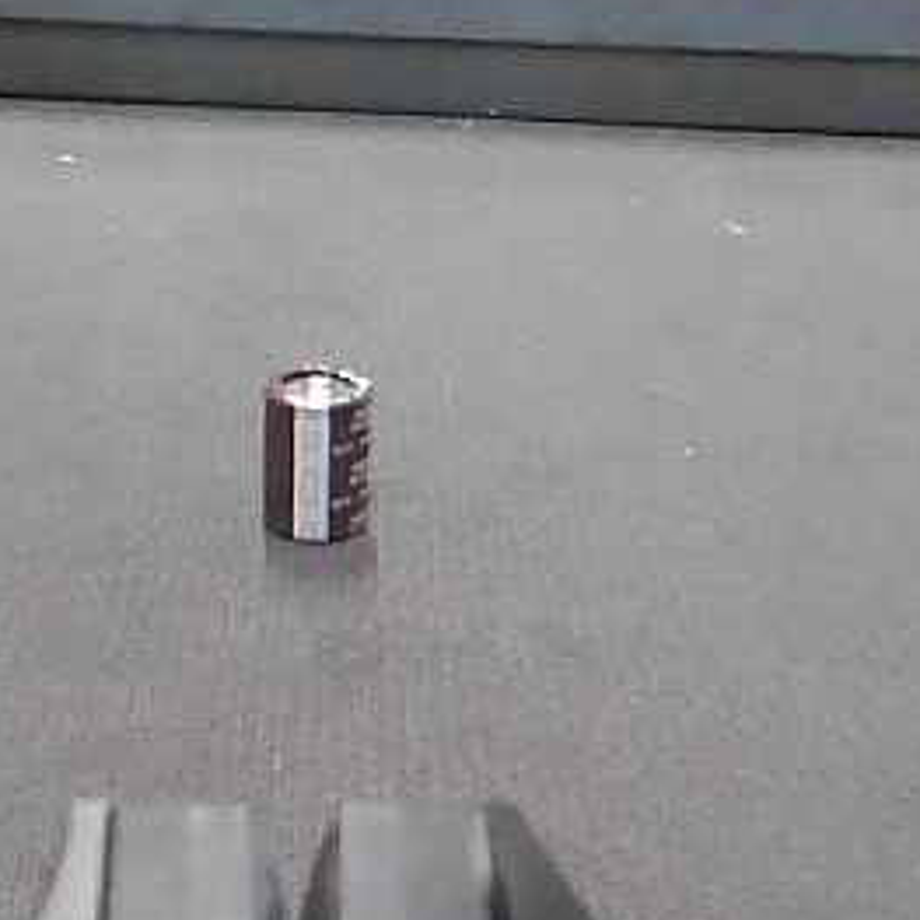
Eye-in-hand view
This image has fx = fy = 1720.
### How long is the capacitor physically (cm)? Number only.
4.9

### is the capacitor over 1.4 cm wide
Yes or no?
yes

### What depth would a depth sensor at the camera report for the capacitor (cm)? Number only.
47.2

